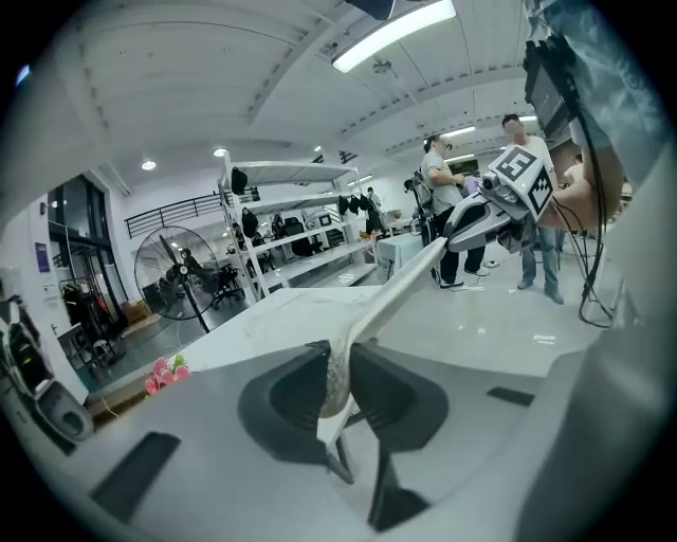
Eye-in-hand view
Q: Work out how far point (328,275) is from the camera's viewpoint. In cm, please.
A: Close to 289.9cm.
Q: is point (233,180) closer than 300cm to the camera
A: Yes
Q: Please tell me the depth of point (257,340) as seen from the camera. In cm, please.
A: That's 47.0cm.
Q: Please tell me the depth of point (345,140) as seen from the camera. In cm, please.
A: Estimated at 281.8cm.
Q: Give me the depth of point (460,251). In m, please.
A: About 0.206m.
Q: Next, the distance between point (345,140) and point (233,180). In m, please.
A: That's roughly 2.730m.
